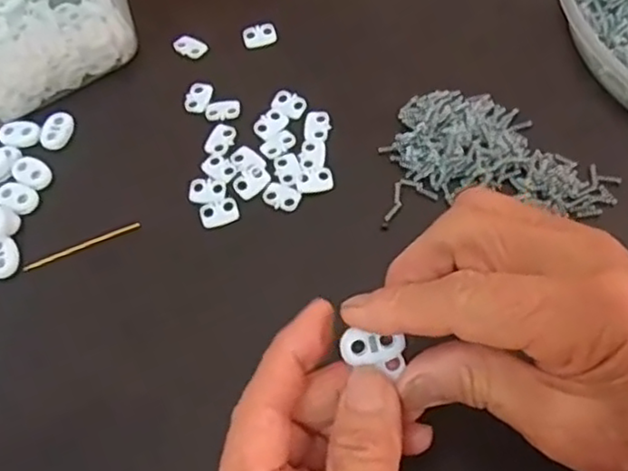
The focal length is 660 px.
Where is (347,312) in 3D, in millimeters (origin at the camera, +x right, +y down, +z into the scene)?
(12, 27, 228)

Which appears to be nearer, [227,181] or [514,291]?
[514,291]

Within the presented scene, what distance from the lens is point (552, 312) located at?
0.19 meters

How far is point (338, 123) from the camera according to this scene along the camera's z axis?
0.35m

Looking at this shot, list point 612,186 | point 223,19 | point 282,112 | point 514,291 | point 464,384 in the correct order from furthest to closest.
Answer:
point 223,19
point 282,112
point 612,186
point 464,384
point 514,291

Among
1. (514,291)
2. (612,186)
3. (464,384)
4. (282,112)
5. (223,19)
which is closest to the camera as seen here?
(514,291)

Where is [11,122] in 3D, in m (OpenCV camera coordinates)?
(-0.167, -0.062, 0.372)

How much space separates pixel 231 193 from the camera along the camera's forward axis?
33.9 centimetres

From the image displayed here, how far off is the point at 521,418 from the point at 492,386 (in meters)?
0.01

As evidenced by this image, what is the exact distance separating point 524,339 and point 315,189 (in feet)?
0.55

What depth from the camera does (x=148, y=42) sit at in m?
0.39

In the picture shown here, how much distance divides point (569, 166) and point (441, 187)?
6.4 cm

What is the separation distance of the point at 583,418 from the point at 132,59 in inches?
12.33

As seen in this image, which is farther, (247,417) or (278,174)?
(278,174)

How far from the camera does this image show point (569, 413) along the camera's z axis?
191 mm

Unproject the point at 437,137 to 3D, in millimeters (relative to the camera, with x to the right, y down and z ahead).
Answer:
(63, -50, 335)

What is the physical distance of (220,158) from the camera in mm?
350

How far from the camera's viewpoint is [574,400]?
0.19 meters

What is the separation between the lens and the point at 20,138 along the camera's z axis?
36.5 centimetres

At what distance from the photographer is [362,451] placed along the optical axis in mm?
204

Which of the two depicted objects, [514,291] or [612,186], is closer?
[514,291]

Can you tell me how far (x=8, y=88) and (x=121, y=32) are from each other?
0.221 feet

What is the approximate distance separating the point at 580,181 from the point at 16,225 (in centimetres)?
28.2
